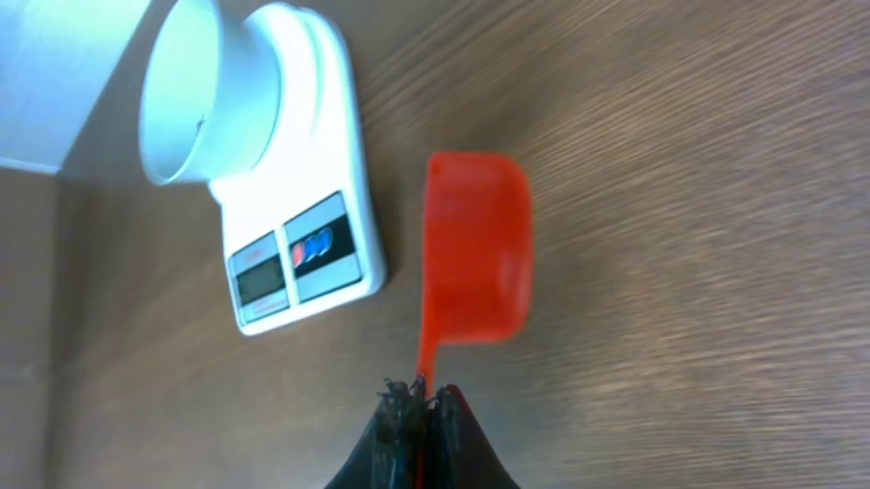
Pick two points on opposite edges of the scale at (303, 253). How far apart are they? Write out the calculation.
Physical span ≈ 13.9 cm
Edge pixels: (151, 179), (360, 142)
Span in the image = √((360 - 151)² + (179 - 142)²) = 212 px
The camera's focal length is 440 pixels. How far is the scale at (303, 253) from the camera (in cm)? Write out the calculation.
Distance from the camera = focal length × physical span / span in the image = 440 × 13.9 / 212 = 28.8 cm
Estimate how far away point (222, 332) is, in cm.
38.4
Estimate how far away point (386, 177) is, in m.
0.268
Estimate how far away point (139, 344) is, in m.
0.516
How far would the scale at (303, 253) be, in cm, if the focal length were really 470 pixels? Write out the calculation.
Distance from the camera = focal length × physical span / span in the image = 470 × 13.9 / 212 = 30.8 cm
